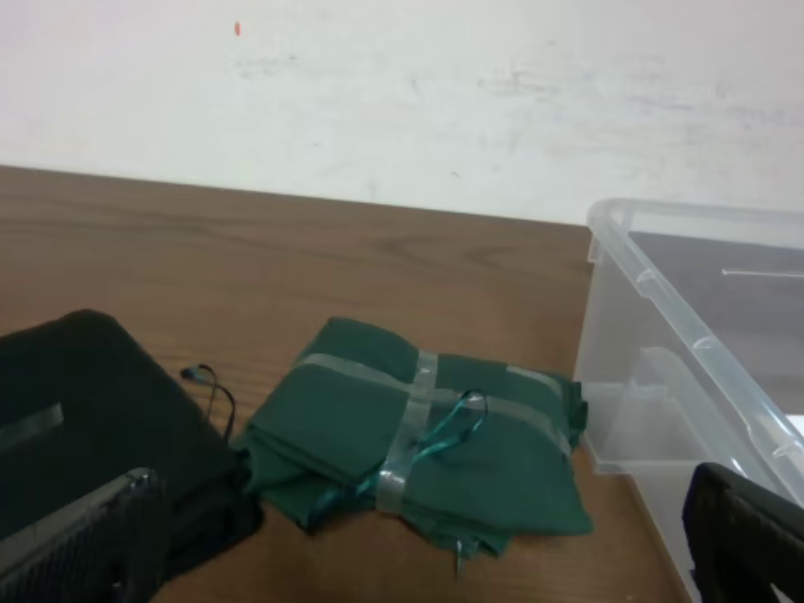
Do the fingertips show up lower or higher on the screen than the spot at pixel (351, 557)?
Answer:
higher
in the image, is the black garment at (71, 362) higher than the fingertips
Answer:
yes
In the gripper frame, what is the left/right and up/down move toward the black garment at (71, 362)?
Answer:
left 185 mm, then down 84 mm
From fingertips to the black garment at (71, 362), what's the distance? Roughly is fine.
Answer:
267 mm
